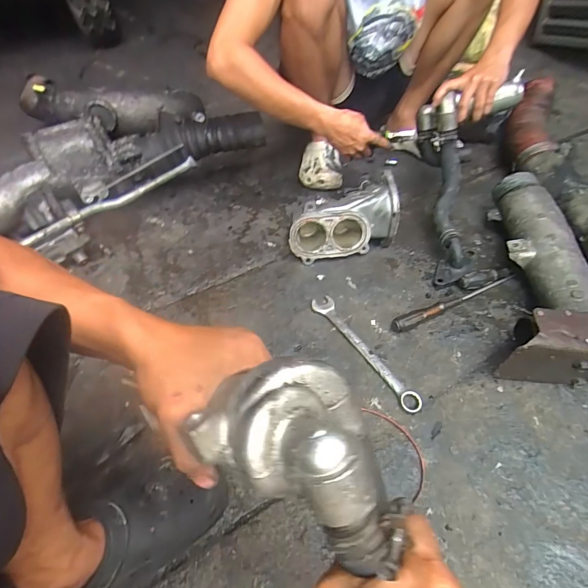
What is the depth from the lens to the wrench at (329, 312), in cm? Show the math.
Edge pixels: (316, 299), (418, 411)
Real size across the view ≈ 26.4 cm
Size in the image = √((418 − 316)² + (411 − 299)²) = 151 px
Focal length ≈ 380 px
Depth = focal length × real size ÷ size in the image = 380 × 26.4 ÷ 151 = 66.4 cm
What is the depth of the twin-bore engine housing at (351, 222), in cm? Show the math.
Edge pixels: (289, 248), (399, 202)
Real size across the view ≈ 25.8 cm
Size in the image = √((399 − 289)² + (248 − 202)²) = 119 px
Depth = focal length × real size ÷ size in the image = 380 × 25.8 ÷ 119 = 82.4 cm
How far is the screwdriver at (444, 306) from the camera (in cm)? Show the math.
Edge pixels: (390, 325), (511, 278)
Real size across the view ≈ 24.2 cm
Size in the image = √((511 − 390)² + (325 − 278)²) = 130 px
Depth = focal length × real size ÷ size in the image = 380 × 24.2 ÷ 130 = 70.7 cm
